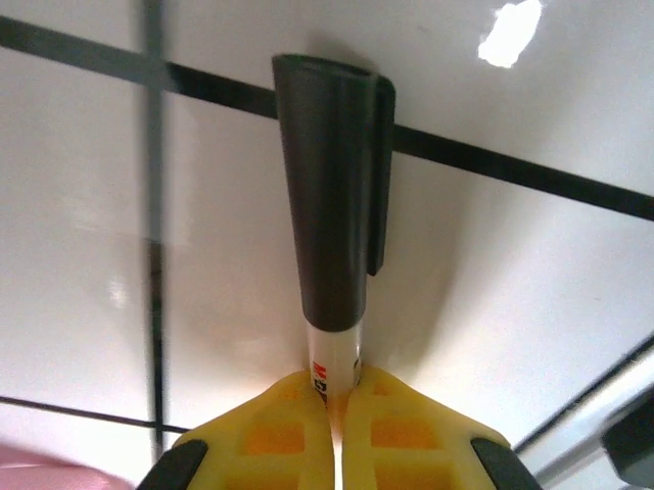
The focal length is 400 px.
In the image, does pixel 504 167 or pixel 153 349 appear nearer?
pixel 504 167

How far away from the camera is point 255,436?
7.1 centimetres

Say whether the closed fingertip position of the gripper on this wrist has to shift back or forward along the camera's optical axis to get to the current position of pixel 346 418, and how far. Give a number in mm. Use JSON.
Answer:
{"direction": "back", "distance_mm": 22}

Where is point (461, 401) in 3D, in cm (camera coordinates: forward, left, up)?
(10.1, -3.4, -3.8)

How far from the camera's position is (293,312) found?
0.272ft

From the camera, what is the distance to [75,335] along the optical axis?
9.1 centimetres

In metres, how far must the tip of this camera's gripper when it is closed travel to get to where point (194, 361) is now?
0.034

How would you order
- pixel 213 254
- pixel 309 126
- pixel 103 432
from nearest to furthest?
pixel 309 126
pixel 213 254
pixel 103 432

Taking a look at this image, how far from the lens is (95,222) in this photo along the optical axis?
70mm

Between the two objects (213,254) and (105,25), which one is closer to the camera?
(105,25)

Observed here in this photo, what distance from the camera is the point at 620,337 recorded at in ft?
0.272

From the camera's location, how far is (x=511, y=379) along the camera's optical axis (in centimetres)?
9.4

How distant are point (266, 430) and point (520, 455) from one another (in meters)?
0.086

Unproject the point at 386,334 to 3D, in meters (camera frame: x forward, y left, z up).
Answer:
(0.086, -0.013, -0.018)

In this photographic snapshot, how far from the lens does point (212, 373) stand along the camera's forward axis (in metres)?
0.098

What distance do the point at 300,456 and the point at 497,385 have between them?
5.5 cm

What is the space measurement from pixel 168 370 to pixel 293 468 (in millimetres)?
51

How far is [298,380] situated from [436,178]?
0.051 metres

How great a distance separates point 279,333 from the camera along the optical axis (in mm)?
87

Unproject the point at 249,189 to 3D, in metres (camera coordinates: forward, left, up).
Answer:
(0.064, 0.012, 0.009)

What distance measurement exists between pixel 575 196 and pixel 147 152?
2.62 inches

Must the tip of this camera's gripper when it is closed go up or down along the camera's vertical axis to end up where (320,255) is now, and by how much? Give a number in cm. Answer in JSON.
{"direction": "up", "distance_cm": 3.3}

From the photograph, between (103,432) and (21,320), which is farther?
(103,432)

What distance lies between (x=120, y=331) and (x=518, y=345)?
87 millimetres

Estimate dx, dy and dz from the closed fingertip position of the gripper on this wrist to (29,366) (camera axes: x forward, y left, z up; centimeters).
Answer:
(0.7, 7.7, 0.5)

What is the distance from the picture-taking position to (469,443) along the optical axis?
0.062 meters

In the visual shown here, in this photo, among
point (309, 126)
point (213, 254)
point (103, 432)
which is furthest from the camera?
point (103, 432)
